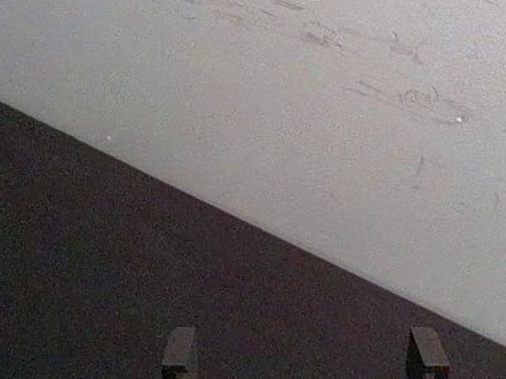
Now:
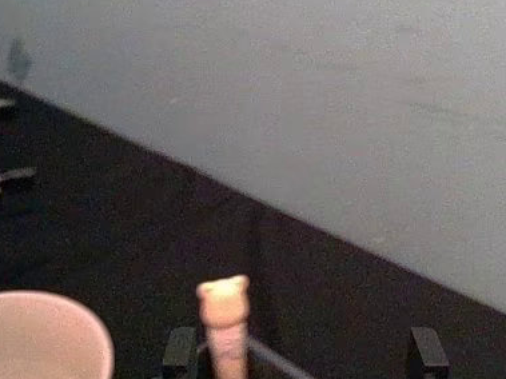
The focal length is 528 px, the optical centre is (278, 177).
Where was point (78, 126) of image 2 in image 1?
out of view
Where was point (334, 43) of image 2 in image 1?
out of view
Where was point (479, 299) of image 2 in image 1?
[204, 203]
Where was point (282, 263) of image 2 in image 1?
out of view
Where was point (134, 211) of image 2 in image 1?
out of view
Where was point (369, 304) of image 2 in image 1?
[76, 196]
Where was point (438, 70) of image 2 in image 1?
out of view
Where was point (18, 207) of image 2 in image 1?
out of view
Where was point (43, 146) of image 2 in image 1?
out of view
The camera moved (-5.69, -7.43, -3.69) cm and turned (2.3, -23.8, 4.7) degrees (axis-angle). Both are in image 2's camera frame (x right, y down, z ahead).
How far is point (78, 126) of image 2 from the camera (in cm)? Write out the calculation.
Same point in image 1: out of view, so can't triangulate
Depth ≈ 73.0 cm
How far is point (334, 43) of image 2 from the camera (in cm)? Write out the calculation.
Same point in image 1: out of view, so can't triangulate
Depth ≈ 48.1 cm
